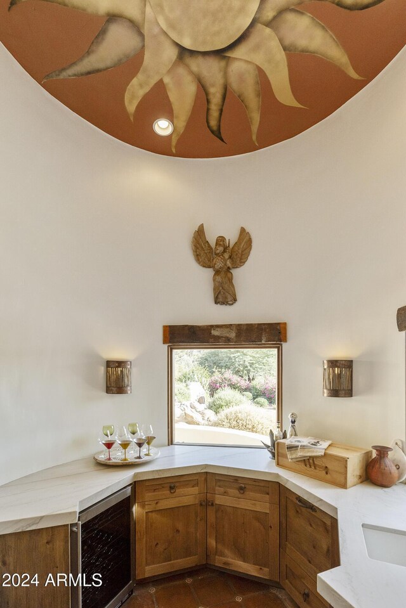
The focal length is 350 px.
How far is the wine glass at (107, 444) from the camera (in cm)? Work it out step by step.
Edge pixels: (104, 425), (110, 459)
Real span ≈ 25.1 cm
Span in the image = √((110 - 104)² + (459 - 425)²) = 35 px
Depth = focal length × real span / span in the image = 350 × 25.1 / 35 = 251.0 cm
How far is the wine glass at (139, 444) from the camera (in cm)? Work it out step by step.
Edge pixels: (138, 431), (142, 458)
Real span ≈ 21.0 cm
Span in the image = √((142 - 138)² + (458 - 431)²) = 27 px
Depth = focal length × real span / span in the image = 350 × 21.0 / 27 = 272.2 cm
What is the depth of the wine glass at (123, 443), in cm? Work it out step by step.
Edge pixels: (122, 429), (129, 459)
Real span ≈ 23.9 cm
Span in the image = √((129 - 122)² + (459 - 429)²) = 31 px
Depth = focal length × real span / span in the image = 350 × 23.9 / 31 = 269.8 cm
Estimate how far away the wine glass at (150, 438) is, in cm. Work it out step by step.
Edge pixels: (149, 424), (150, 455)
Real span ≈ 24.2 cm
Span in the image = √((150 - 149)² + (455 - 424)²) = 31 px
Depth = focal length × real span / span in the image = 350 × 24.2 / 31 = 273.2 cm
